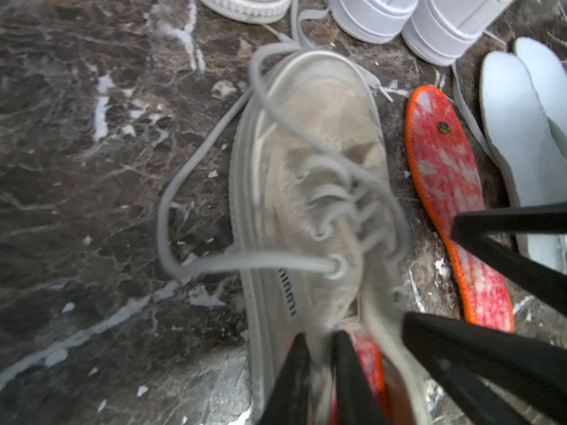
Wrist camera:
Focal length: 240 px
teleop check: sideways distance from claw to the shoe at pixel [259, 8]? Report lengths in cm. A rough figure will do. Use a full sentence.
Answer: Relative to the jaws, the side-to-side position of the shoe at pixel [259, 8] is 4 cm to the left.
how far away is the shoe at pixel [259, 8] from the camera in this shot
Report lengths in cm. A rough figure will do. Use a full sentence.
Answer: Relative to the camera, the shoe at pixel [259, 8] sits at a depth of 17 cm.
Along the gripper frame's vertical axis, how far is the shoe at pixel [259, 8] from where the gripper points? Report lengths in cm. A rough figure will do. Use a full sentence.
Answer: From the hand camera's perspective, the shoe at pixel [259, 8] is offset from the gripper centerline by 13 cm up.
